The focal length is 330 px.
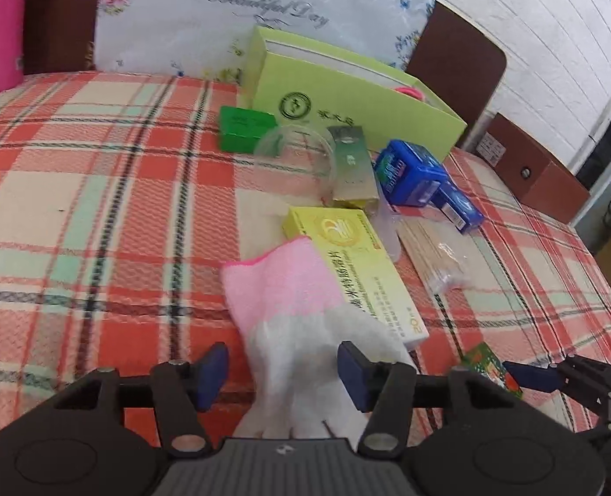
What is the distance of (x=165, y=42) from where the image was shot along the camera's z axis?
14.28 inches

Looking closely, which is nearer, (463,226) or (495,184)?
(463,226)

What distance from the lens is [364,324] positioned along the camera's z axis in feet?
0.539

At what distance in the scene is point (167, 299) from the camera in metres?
0.171

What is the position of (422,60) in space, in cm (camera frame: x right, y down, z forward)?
(20.0, -31.6, 45.8)

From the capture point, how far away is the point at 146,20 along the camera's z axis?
32.7cm

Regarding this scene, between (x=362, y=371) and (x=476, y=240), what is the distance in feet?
1.047

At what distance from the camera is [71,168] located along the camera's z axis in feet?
0.686

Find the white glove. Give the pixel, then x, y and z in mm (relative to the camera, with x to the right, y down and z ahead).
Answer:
[310,358], at (3, 51, 145)

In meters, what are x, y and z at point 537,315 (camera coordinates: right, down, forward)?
(0.278, 0.074, 0.309)

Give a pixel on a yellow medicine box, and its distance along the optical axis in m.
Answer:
[359,262], 0.220 m

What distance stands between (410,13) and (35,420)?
0.581m

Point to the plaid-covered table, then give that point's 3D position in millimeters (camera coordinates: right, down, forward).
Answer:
(91, 201), at (-153, -37, 197)

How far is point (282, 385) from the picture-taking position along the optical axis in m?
0.134

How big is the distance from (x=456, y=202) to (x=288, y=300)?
0.937 feet

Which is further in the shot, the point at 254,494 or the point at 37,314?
the point at 37,314

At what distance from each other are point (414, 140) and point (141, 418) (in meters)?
0.409

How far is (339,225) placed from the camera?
0.786 feet

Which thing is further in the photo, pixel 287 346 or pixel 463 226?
pixel 463 226

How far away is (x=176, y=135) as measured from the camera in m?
0.282
